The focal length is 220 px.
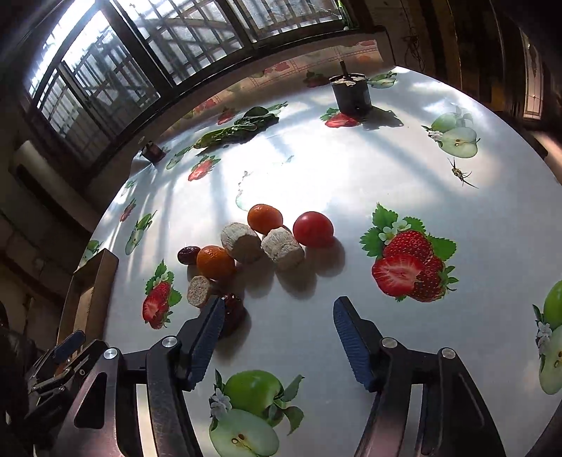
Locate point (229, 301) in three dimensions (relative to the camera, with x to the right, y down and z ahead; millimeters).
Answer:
(-39, 47, 166)

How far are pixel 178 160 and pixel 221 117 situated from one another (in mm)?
187

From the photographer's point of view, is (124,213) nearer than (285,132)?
No

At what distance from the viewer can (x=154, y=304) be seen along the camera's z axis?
0.744 ft

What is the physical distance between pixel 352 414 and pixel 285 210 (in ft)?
0.635

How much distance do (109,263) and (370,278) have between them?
413mm

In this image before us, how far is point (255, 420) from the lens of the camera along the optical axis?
4.65 inches

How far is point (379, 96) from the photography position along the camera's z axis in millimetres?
297

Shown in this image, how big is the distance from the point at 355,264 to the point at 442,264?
7.1 cm

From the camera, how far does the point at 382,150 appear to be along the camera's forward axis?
217 millimetres

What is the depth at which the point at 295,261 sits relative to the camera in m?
0.170

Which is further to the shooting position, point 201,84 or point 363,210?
point 201,84

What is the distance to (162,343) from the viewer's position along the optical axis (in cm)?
7.0

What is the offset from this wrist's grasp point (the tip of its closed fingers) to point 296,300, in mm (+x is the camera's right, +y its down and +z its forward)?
(13, 8, 35)

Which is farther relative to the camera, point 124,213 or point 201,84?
point 201,84

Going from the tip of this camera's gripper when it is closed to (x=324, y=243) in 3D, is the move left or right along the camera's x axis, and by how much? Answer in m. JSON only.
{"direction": "right", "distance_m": 0.037}

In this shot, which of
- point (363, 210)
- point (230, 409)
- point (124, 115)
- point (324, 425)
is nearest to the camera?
point (324, 425)

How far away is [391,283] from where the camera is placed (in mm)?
139

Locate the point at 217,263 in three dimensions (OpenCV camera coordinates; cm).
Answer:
(-5.4, 1.9, 18.8)

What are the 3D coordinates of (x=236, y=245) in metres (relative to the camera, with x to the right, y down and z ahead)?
(-0.035, 0.002, 0.181)

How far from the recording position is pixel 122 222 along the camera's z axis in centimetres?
44.1

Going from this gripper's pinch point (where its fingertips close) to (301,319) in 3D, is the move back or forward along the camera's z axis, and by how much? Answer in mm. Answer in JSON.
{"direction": "forward", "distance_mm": 24}

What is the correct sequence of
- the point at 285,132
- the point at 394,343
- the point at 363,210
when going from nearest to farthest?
the point at 394,343, the point at 363,210, the point at 285,132

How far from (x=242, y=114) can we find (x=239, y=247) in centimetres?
46.4

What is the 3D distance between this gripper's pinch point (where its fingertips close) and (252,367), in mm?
65

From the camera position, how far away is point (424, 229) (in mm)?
148

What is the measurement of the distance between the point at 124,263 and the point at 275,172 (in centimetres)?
30.8
